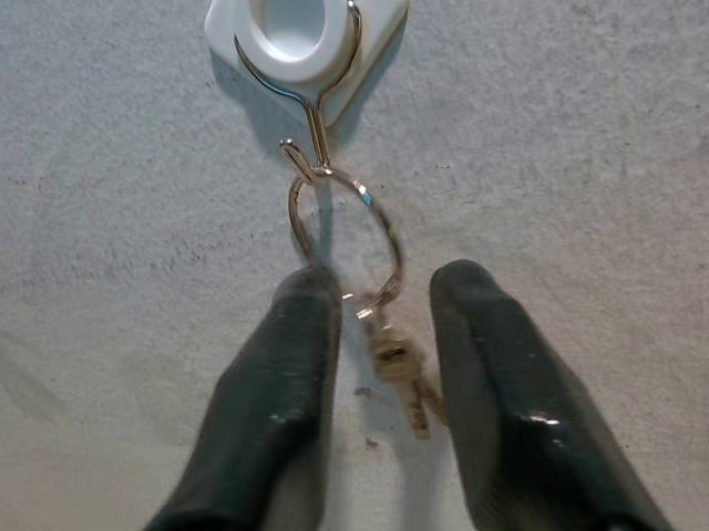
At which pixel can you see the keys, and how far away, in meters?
(401, 376), 0.135 meters

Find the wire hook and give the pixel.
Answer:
(318,133)

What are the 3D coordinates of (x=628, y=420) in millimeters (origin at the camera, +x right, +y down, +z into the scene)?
(84, 49, 138)

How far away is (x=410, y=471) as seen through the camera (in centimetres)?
18.2

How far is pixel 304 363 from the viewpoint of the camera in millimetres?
66

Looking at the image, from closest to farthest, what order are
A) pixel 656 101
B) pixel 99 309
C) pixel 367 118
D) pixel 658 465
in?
1. pixel 656 101
2. pixel 367 118
3. pixel 658 465
4. pixel 99 309

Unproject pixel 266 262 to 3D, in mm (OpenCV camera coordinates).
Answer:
(-30, 0, 153)

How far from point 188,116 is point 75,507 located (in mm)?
315

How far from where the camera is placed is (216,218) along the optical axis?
0.15 meters

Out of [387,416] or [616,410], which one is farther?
[387,416]

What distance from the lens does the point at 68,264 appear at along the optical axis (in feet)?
0.63

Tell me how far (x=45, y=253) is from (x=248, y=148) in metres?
0.12

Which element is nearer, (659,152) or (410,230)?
(659,152)

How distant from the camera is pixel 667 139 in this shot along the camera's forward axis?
0.329ft

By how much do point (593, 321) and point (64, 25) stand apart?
0.590 feet

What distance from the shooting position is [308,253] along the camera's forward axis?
0.462 ft

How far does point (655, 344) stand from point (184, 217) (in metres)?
0.15

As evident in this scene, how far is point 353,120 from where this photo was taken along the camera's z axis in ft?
0.40

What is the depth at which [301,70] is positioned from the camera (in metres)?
0.11
